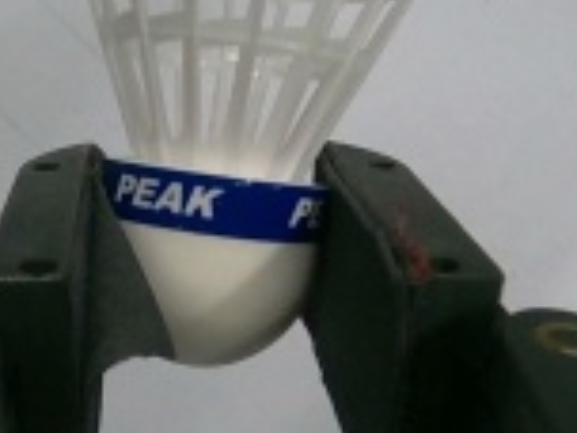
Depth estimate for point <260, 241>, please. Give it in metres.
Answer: 0.100
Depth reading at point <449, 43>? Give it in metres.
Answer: 0.246
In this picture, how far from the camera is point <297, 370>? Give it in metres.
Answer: 0.210
